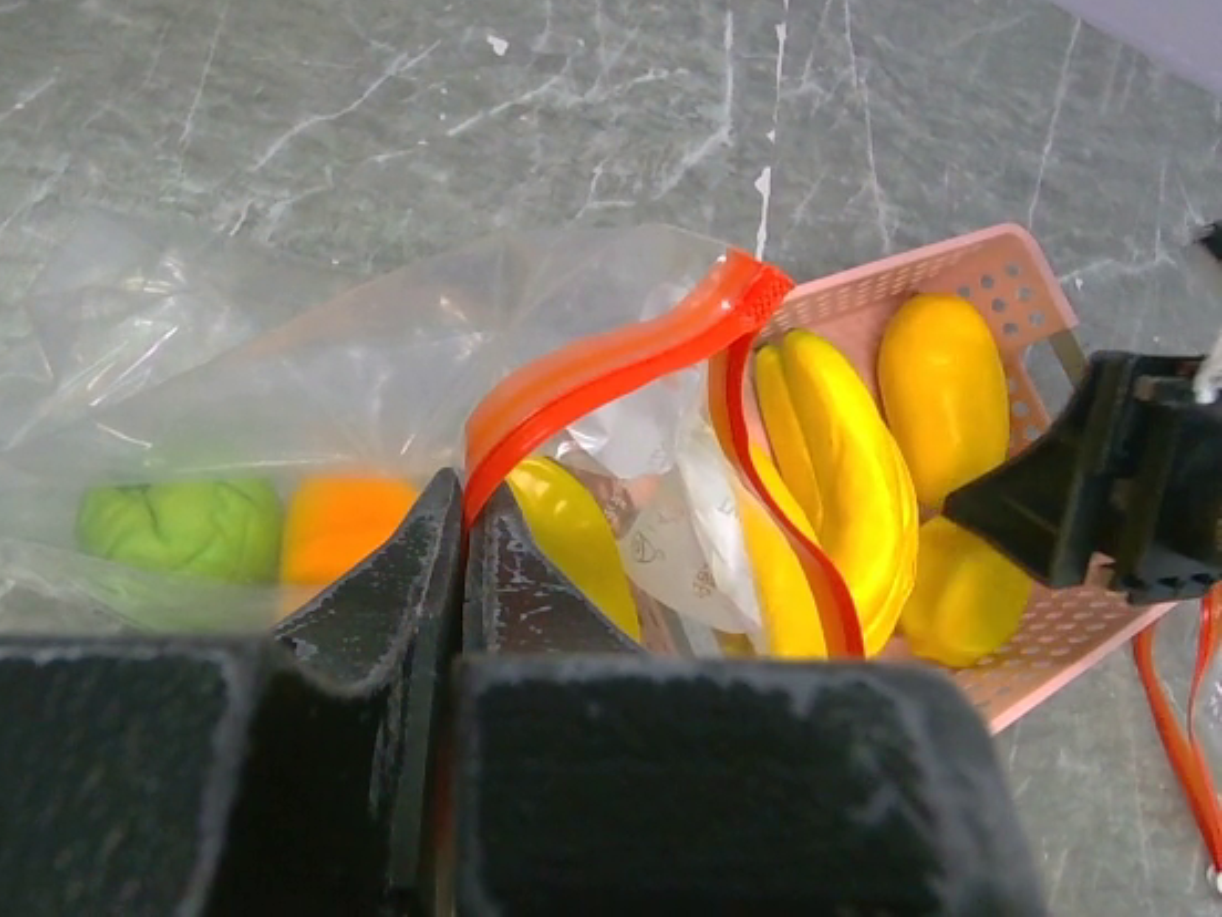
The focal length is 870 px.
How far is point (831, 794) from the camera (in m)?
0.031
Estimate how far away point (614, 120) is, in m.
0.493
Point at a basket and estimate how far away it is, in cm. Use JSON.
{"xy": [997, 269], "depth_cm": 47.9}
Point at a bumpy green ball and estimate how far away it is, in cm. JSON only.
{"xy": [215, 530], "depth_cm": 32.6}
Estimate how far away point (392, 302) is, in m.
0.396
